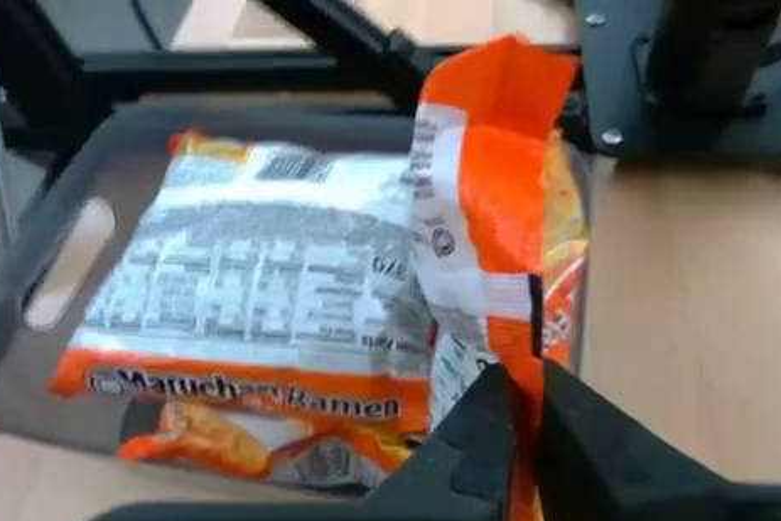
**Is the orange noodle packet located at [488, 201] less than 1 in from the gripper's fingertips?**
No

